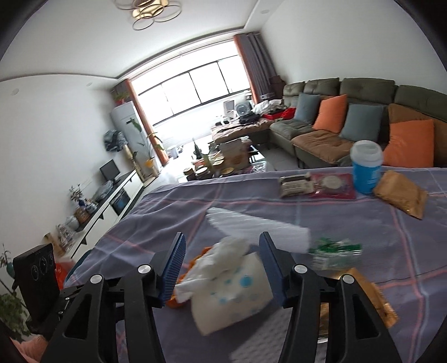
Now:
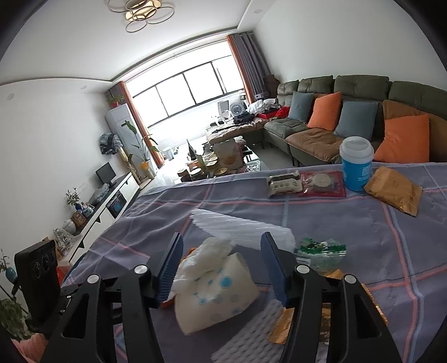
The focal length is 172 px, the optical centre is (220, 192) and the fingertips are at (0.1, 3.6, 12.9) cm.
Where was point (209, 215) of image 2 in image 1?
[227, 214]
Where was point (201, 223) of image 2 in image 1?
[218, 222]
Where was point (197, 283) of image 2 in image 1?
[214, 282]
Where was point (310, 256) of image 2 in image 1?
[327, 255]
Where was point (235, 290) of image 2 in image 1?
[255, 289]
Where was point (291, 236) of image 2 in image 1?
[308, 236]
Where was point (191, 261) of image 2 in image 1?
[209, 261]
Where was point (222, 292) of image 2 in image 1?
[243, 291]
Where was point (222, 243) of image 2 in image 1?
[239, 243]
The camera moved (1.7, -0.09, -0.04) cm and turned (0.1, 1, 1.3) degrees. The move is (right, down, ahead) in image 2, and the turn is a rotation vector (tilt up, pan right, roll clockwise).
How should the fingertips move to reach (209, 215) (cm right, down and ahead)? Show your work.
Match in image 1: (227, 214)
Lens distortion: small
Without the rotation = (227, 214) rotated by (-0.1, -1, -1.3) degrees = (224, 214)
Parallax in x = 224 − 209 = 15 px
Pixels from centre = 224 − 220 = 4 px
Depth = (focal length × move right − pixels from centre × move ahead) / parallax = (172 × 1.7 − 4 × (-0.04)) / 15 = (292.4 − (-0.16)) / 15 = 292.56 / 15 = 19.5 cm
Right of the camera = (x − centre x) × depth / focal length = (209 − 220) × 19.5 / 172 = -1.2 cm
Down from the camera = (y − centre y) × depth / focal length = (215 − 192) × 19.5 / 172 = 2.6 cm
From the fingertips = (right, down, depth) − fingertips = (-1.2, 2.6, 19.5) − (0.1, 3.6, 12.9) = (-1.3, -1.0, 6.6) cm
Would the fingertips close on that exact spot? no
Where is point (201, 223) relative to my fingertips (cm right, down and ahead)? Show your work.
Match in image 1: (218, 222)
Lens distortion: small
Without the rotation = (218, 222) rotated by (-0.1, -1, -1.3) degrees = (216, 222)
Parallax in x = 216 − 201 = 15 px
Pixels from centre = 216 − 220 = -4 px
Depth = (focal length × move right − pixels from centre × move ahead) / parallax = (172 × 1.7 − (-4) × (-0.04)) / 15 = (292.4 − 0.16) / 15 = 292.24 / 15 = 19.5 cm
Right of the camera ≈ -2.3 cm
Down from the camera ≈ 3.6 cm
From the fingertips = (right, down, depth) − fingertips = (-2.3, 3.6, 19.5) − (0.1, 3.6, 12.9) = (-2.4, 0.0, 6.6) cm
Would the fingertips close on that exact spot? no
